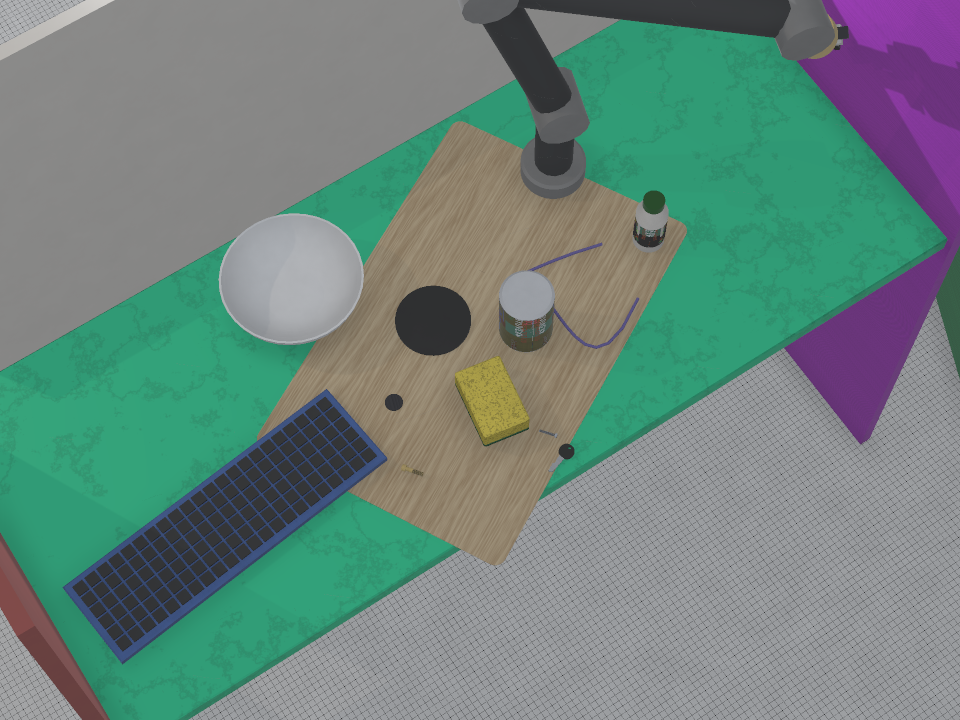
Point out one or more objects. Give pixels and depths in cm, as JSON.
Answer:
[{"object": "coin", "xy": [393, 402], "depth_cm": 267.4}, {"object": "bottle", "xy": [650, 222], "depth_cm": 269.2}]

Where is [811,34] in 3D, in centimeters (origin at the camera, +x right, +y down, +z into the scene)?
(40.5, -39.8, 242.1)

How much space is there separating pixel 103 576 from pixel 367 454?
0.377 metres

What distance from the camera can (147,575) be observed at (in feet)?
8.403

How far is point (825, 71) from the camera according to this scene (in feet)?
9.289

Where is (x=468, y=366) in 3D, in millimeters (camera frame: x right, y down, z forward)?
(-16, 9, 2697)

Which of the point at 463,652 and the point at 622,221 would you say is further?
the point at 463,652

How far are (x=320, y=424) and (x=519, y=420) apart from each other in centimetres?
26.6

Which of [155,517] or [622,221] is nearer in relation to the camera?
[155,517]

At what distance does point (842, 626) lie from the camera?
3.330 metres

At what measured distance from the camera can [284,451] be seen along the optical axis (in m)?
2.630

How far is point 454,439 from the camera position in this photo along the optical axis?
2.654 m

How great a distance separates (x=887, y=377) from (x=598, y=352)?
70.9 cm

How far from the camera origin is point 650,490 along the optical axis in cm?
343.1

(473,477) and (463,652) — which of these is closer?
(473,477)

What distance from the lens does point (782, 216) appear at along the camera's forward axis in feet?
9.153

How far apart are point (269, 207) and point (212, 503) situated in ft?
2.354

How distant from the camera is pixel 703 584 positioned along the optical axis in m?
3.361
